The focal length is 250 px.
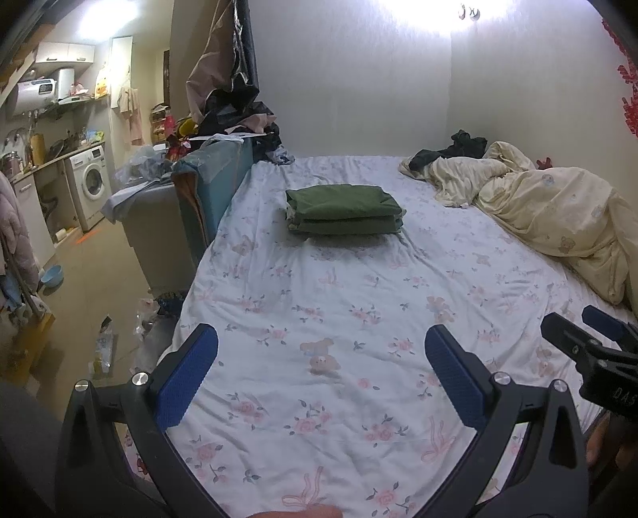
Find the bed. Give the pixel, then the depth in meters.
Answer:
(359, 399), 0.269 meters

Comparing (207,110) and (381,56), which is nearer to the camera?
(207,110)

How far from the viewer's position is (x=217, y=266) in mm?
481

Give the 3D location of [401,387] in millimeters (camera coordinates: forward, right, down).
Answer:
(281, 109, 177)

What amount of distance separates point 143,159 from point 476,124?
1.90 meters

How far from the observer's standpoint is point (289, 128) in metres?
1.49

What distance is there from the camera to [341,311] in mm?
407

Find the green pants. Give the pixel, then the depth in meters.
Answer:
[343, 209], 0.549 meters

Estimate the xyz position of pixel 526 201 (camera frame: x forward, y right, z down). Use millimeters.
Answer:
(597, 698, -181)

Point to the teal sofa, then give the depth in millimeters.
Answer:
(215,183), 555 millimeters

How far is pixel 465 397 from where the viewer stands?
66 mm

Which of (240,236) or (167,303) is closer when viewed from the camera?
(240,236)

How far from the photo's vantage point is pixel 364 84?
1.37 m

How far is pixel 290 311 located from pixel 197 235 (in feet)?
1.00

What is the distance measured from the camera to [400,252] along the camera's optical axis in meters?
0.58

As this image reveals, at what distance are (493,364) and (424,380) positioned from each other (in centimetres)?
13.1

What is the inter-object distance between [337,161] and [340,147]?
1.010 ft

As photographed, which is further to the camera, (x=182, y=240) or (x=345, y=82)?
(x=345, y=82)

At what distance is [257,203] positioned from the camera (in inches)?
29.09

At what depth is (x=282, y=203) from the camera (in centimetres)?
75.7
